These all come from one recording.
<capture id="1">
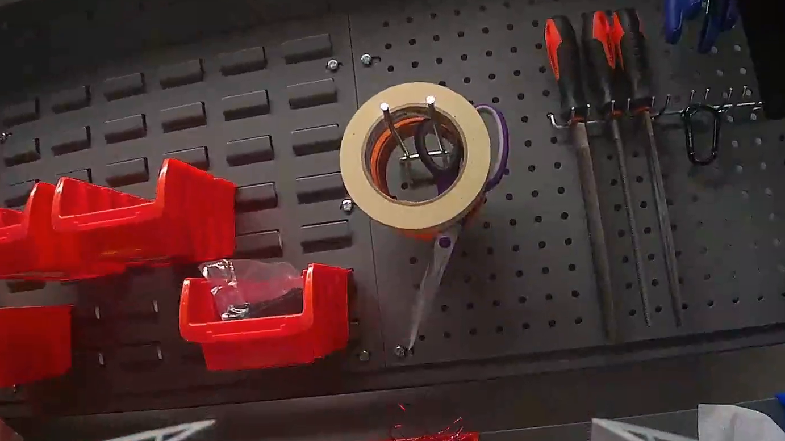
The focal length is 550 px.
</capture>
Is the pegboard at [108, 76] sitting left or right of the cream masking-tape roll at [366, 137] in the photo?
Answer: Left.
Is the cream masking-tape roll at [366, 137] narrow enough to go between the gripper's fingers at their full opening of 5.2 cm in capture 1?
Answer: Nope.
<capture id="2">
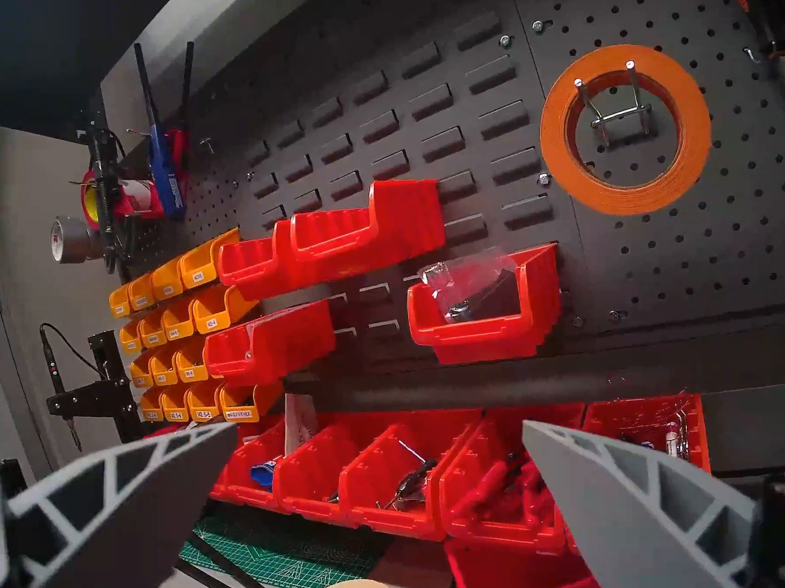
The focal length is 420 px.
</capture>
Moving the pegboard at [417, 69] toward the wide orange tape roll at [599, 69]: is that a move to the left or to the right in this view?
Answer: Right.
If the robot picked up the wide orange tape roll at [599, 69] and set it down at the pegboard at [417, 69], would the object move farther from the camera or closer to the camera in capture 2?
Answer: Farther.
